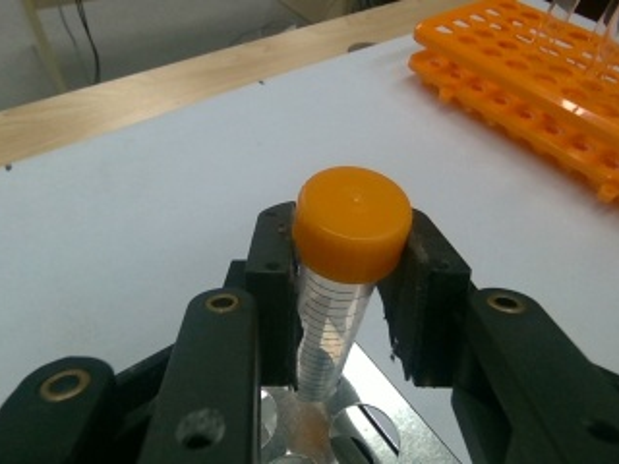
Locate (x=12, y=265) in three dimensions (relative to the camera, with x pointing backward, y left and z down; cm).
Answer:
(-22.2, 16.2, 1.8)

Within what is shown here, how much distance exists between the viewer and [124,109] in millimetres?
352

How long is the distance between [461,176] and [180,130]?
206 mm

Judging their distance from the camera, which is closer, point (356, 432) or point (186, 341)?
point (186, 341)

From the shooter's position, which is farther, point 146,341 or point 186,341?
point 146,341

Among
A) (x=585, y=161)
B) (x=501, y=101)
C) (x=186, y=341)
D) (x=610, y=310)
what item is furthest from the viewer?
(x=501, y=101)

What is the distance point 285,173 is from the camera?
287mm

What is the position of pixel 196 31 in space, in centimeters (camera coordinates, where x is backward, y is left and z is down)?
(-181.4, 49.6, -87.6)

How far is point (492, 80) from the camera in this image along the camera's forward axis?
0.310 meters

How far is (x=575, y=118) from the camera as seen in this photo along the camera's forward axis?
0.911 ft

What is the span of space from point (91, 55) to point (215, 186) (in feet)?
4.507

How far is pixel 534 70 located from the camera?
30.4 centimetres

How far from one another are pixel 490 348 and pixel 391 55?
39.1 cm

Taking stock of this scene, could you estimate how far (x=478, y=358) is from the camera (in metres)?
0.069

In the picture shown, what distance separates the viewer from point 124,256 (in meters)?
0.232

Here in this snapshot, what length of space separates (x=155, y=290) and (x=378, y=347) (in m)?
0.119

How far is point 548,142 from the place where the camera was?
0.980 ft
